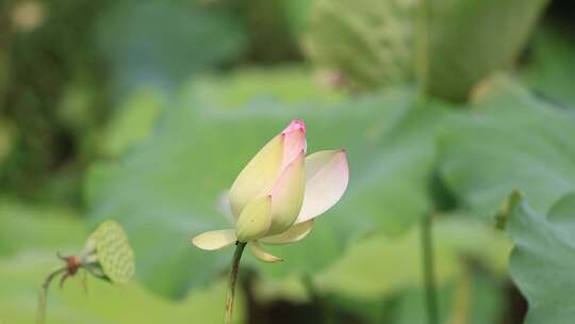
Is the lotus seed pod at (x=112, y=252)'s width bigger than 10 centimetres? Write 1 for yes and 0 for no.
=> 0
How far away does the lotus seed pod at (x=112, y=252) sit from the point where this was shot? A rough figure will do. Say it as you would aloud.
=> One hundred forty-seven centimetres
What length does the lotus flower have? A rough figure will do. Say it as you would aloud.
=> Sixteen centimetres
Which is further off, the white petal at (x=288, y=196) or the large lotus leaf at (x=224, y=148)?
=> The large lotus leaf
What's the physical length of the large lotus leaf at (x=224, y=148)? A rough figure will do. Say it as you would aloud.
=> Fifty-eight centimetres
